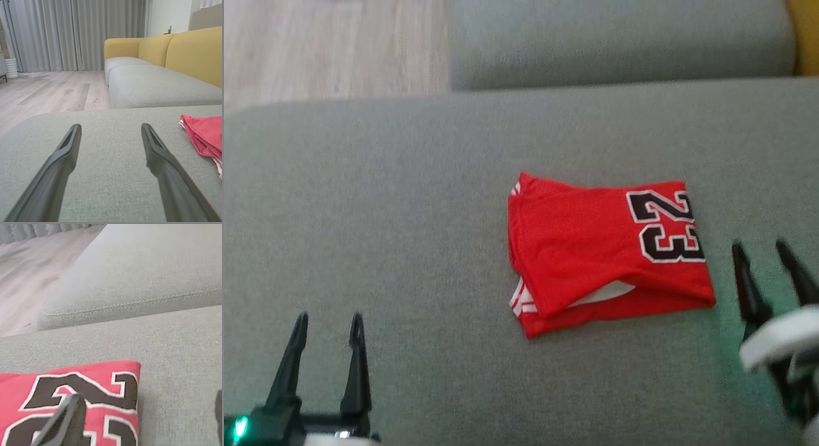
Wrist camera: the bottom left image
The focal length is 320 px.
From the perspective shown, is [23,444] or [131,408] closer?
[23,444]

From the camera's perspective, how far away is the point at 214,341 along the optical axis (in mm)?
295

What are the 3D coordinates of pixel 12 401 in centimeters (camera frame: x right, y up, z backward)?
(-6.5, -4.5, -21.8)

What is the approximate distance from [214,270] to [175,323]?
0.786 ft

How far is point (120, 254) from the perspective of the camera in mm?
734

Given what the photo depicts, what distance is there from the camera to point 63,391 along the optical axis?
218 millimetres

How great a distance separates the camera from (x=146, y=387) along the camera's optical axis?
25.5 centimetres

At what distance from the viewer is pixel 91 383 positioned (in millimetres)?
219

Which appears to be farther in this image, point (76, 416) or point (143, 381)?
point (143, 381)

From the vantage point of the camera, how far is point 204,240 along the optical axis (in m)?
0.697

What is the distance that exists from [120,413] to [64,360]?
5.86 inches

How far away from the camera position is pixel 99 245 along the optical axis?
2.995 ft

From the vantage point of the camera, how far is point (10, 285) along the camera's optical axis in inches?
88.08

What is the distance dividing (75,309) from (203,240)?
0.321m

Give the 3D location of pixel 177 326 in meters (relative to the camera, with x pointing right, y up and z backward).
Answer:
(0.073, 0.009, -0.350)

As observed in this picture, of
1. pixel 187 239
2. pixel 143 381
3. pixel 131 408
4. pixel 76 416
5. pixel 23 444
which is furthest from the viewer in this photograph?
pixel 187 239

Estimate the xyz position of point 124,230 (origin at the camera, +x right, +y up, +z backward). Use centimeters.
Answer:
(4.1, 30.0, -97.2)

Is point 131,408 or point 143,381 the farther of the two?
point 143,381

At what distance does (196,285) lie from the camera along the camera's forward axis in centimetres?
54.4

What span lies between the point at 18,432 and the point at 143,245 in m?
0.635

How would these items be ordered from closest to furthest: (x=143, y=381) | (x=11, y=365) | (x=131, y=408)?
(x=131, y=408) < (x=143, y=381) < (x=11, y=365)

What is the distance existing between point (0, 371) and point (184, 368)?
0.640 feet

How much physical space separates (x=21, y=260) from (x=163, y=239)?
229.7 cm
